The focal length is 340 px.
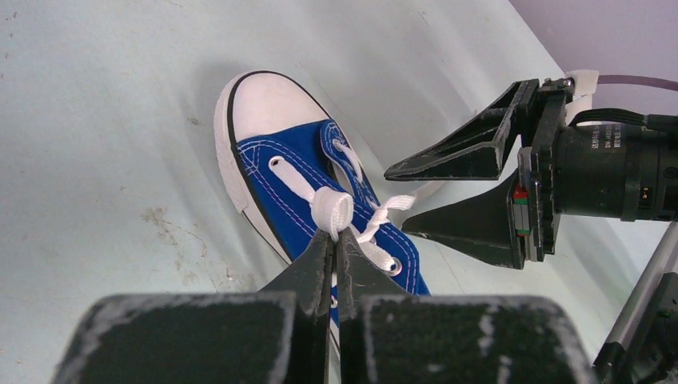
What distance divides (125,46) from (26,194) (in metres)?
0.12

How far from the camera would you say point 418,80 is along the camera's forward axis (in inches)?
14.16

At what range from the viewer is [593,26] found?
542mm

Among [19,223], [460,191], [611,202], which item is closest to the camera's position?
[19,223]

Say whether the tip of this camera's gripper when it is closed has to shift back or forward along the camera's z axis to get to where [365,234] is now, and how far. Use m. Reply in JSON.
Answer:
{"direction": "forward", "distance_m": 0.027}

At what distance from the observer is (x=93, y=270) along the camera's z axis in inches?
6.83

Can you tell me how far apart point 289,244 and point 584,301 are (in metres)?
0.31

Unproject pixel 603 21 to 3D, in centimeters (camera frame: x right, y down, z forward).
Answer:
(40.8, -26.8, 53.1)

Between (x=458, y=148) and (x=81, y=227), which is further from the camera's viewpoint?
(x=458, y=148)

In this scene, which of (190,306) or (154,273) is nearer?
(190,306)

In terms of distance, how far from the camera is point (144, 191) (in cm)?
19.9

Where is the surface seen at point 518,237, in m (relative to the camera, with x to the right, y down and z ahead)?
(0.110, 0.028, 0.213)

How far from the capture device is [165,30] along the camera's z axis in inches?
9.85

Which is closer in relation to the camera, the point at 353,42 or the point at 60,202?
the point at 60,202

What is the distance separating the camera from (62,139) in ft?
0.63

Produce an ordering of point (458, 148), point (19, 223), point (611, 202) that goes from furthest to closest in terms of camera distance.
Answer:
point (458, 148)
point (611, 202)
point (19, 223)

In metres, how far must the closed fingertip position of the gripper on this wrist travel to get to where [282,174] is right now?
0.06

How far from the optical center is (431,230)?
0.25 m

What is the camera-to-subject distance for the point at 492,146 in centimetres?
19.0

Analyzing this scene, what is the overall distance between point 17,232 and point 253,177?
0.380ft

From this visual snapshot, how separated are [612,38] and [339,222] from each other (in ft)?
2.09

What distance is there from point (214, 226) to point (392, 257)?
0.11 m

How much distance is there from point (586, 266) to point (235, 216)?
0.36 meters

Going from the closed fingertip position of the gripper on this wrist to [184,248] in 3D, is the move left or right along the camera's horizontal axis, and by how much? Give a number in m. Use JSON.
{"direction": "left", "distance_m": 0.088}

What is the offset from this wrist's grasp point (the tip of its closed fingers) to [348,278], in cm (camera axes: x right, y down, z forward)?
(0.4, 0.4, -6.1)

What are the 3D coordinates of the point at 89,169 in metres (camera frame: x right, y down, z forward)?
(-0.142, -0.013, 0.191)

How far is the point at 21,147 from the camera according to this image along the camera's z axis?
7.15 inches
